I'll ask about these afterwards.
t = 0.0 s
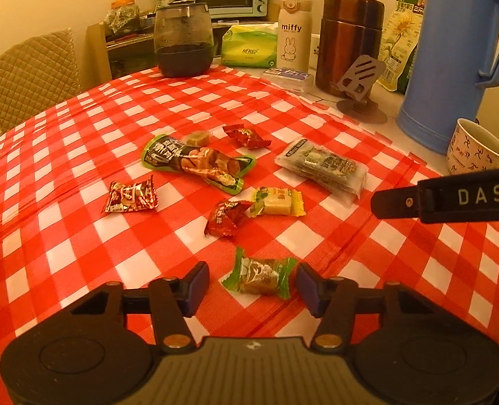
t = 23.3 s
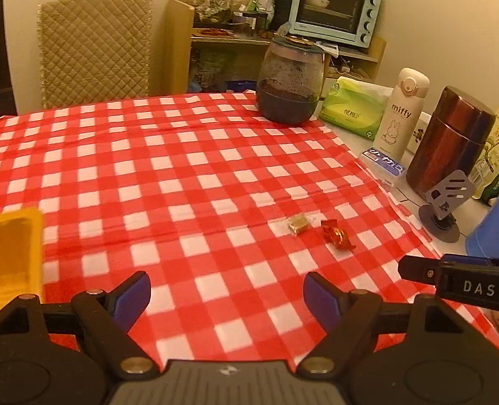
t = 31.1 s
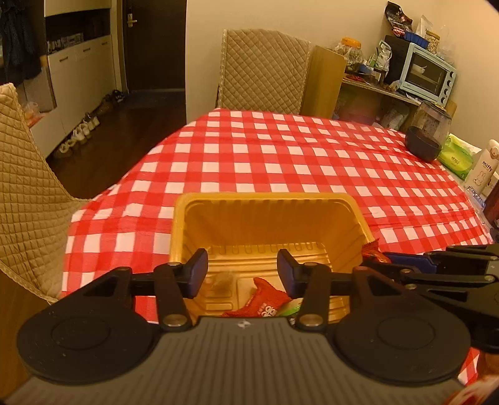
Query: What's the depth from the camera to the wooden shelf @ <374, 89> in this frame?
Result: 91.8 centimeters, roughly.
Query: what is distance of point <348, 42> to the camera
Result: It's about 95.5 centimeters away.
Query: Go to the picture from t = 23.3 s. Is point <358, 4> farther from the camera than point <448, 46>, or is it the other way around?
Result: point <358, 4>
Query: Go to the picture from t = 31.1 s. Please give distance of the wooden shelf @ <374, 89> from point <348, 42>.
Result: My estimate is 32.2 centimeters.
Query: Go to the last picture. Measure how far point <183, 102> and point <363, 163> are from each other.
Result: Somewhere around 245.4 centimeters.
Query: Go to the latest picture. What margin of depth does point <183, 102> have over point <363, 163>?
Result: 201.6 centimeters farther.
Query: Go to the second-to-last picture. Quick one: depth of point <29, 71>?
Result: 102.0 centimeters.
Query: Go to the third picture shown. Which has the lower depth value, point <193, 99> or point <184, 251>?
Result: Point <184, 251> is nearer.
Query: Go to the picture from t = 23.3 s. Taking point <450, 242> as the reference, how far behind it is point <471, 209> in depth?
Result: Point <471, 209> is 9.0 centimeters farther back.
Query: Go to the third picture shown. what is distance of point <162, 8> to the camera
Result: The camera is 197.6 centimeters from point <162, 8>.
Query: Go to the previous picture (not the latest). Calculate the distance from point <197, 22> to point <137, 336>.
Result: Close to 115.4 centimeters.
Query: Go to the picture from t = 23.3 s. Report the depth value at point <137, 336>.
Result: 24.5 centimeters, roughly.
